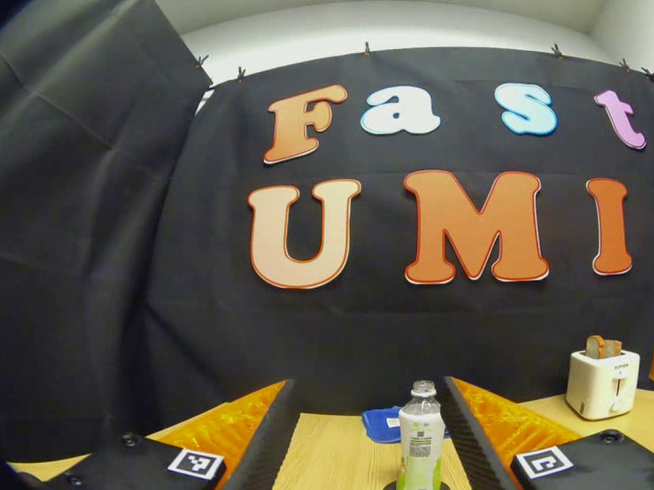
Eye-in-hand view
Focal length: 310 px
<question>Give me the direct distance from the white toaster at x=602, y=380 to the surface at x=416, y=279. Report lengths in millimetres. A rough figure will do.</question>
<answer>480</answer>
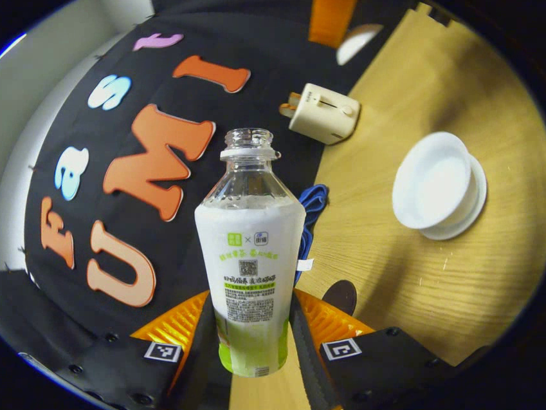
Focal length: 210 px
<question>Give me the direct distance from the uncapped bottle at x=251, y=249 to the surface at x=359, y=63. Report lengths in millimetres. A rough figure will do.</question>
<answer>776</answer>
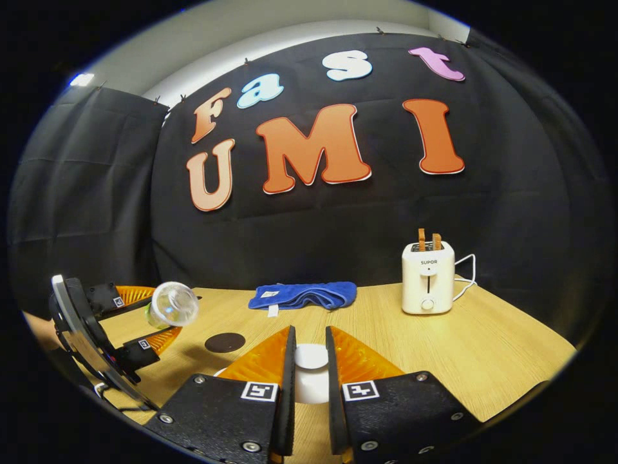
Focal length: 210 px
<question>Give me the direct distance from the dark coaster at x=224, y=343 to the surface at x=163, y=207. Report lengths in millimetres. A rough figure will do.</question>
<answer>876</answer>
